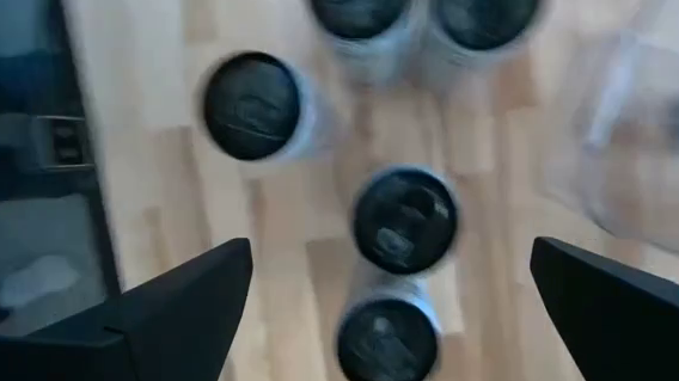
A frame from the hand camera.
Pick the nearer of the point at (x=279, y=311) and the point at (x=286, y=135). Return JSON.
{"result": "point at (x=286, y=135)"}
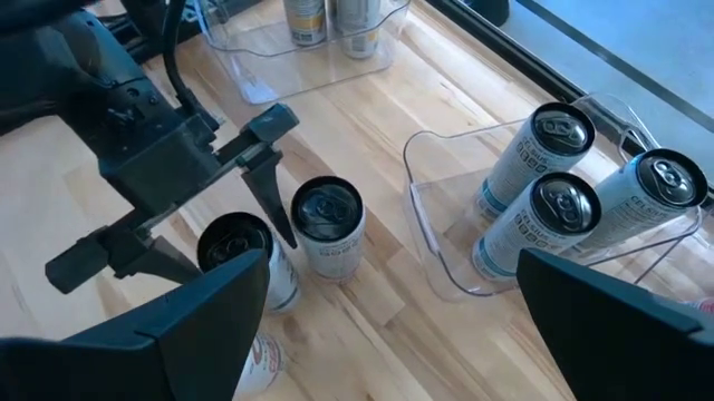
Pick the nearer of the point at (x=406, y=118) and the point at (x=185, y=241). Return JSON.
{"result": "point at (x=185, y=241)"}
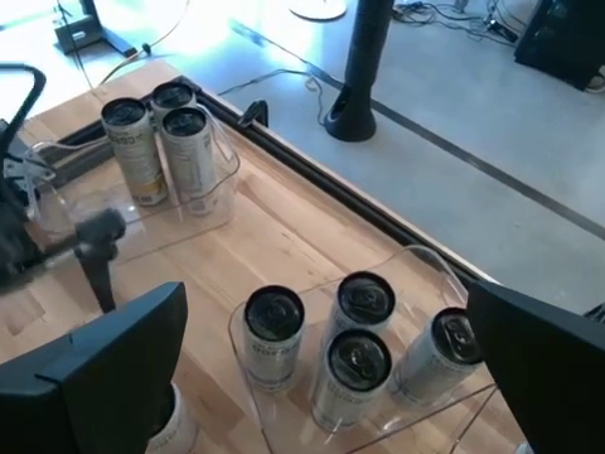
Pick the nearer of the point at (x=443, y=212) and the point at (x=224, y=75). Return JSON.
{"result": "point at (x=443, y=212)"}
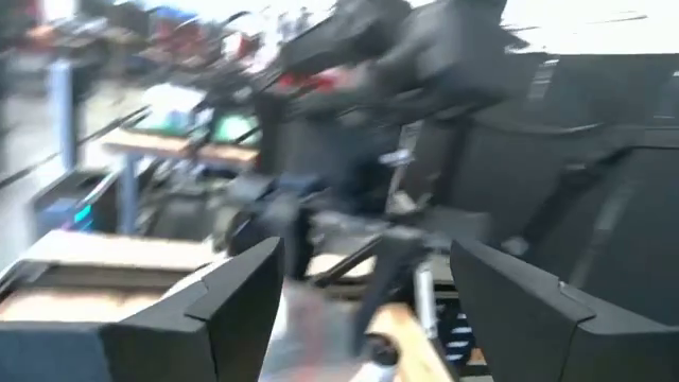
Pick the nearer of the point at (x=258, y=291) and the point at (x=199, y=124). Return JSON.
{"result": "point at (x=258, y=291)"}
